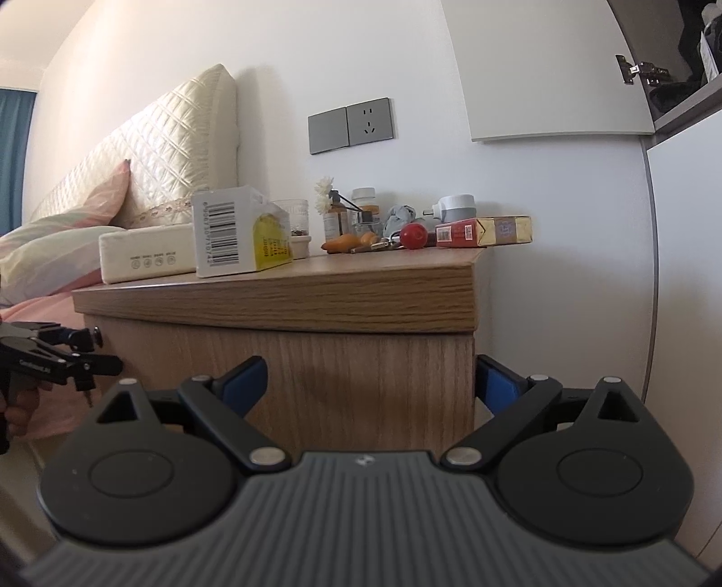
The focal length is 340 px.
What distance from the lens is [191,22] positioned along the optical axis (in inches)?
28.40

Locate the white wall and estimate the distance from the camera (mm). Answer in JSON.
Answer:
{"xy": [280, 54], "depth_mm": 641}

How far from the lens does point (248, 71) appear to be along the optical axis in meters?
0.675

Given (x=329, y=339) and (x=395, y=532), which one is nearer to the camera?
(x=395, y=532)

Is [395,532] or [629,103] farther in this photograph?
[629,103]

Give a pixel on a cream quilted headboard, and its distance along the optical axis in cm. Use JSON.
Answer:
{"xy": [176, 149], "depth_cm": 60.6}

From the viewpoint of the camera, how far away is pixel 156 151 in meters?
0.630

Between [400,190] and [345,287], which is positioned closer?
[345,287]

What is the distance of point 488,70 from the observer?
481 millimetres

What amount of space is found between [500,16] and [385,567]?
717 millimetres

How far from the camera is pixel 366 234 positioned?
50.6cm

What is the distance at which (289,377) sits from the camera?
0.158m

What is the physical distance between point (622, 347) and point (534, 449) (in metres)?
0.618

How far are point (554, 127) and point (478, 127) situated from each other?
0.135 meters

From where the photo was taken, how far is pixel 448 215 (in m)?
0.509

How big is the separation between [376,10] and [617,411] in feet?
2.568

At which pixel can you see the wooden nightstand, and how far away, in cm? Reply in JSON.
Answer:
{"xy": [316, 298], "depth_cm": 14.0}

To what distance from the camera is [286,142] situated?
2.177 ft

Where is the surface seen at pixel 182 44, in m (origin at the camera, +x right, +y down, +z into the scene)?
(-0.588, -0.750, 0.741)

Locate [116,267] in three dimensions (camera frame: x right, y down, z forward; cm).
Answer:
(-28.5, -1.5, 30.3)
